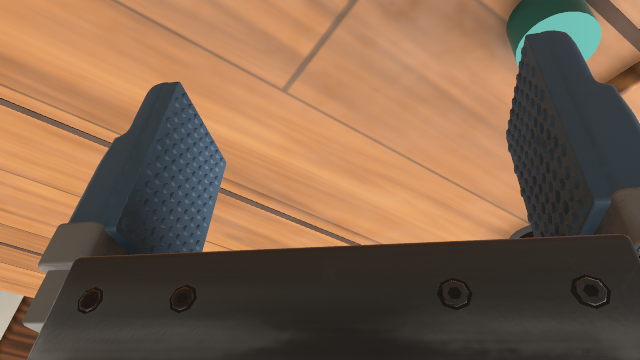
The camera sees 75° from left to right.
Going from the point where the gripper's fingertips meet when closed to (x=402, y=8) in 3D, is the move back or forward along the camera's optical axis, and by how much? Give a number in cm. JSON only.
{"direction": "forward", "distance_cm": 12.9}

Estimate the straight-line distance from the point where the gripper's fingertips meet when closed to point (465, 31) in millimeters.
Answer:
177

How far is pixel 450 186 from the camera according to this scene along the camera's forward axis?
15.43 inches

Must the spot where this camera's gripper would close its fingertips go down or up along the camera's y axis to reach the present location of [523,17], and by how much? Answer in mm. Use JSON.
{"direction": "up", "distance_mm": 72}

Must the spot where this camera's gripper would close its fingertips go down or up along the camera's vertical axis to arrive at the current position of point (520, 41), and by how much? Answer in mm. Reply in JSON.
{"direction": "up", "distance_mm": 57}

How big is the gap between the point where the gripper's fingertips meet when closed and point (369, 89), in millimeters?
188

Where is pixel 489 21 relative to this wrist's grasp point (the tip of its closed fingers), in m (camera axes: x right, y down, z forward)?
(0.097, -0.077, 0.132)

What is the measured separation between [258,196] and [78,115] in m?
0.17

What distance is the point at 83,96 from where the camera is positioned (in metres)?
0.34

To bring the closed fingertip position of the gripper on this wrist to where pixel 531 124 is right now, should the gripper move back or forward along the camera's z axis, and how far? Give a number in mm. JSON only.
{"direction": "back", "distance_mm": 26}

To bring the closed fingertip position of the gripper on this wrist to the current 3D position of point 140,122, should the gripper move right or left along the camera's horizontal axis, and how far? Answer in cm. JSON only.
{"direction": "left", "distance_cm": 5.8}

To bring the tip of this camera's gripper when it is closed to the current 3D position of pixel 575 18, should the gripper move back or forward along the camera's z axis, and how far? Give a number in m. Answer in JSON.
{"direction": "forward", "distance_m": 0.097}

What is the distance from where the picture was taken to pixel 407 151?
1.177 ft

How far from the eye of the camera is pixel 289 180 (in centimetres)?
40.3

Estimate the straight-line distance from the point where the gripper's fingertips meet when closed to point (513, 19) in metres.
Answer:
0.18

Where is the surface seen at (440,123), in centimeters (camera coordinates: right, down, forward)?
(9.5, -4.5, 33.1)

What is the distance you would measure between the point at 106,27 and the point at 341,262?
0.29m

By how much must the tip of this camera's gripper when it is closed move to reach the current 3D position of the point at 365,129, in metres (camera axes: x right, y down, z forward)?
(0.028, -0.020, 0.213)

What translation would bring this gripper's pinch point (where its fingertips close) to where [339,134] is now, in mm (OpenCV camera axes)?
(7, -16, 219)

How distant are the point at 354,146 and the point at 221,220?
7.59 inches
